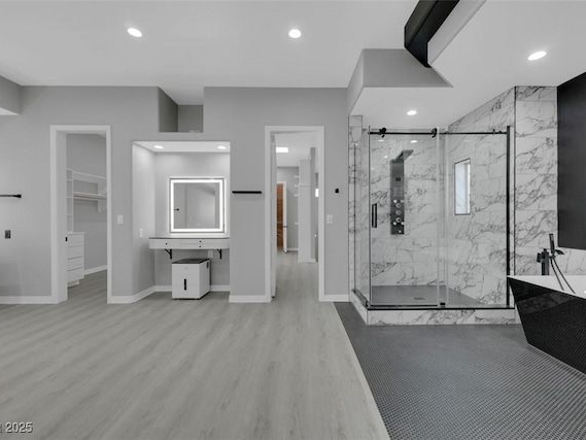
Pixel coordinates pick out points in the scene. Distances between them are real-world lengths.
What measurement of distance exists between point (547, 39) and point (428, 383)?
2812 millimetres

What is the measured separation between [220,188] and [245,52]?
222 centimetres

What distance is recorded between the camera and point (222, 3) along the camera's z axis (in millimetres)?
2693

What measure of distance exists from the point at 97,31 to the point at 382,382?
13.2ft

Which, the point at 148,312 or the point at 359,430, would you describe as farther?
the point at 148,312

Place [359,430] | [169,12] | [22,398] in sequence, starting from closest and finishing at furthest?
1. [359,430]
2. [22,398]
3. [169,12]

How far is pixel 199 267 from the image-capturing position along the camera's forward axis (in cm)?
452

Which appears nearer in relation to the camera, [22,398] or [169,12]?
[22,398]

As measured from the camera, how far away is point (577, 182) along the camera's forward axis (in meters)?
3.09

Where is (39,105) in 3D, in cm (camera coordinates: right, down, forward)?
(-346, -156, 440)

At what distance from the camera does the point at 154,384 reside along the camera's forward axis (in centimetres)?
221

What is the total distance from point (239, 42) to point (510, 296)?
4026 mm

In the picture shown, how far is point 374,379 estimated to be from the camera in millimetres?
2232

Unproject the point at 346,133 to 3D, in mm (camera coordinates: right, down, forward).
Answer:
(747, -1200, 4312)

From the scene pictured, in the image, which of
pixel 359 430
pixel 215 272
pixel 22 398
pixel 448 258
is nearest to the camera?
pixel 359 430

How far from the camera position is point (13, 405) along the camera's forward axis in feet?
6.58

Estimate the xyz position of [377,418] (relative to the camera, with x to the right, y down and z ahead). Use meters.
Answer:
(0.49, 1.15, 1.79)

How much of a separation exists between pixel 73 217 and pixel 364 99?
586 centimetres

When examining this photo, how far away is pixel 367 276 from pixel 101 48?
12.9 ft

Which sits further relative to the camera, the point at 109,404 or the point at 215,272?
the point at 215,272

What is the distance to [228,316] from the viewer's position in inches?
146

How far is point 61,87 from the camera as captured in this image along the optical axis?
439 centimetres

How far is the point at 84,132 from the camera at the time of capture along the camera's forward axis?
449 cm
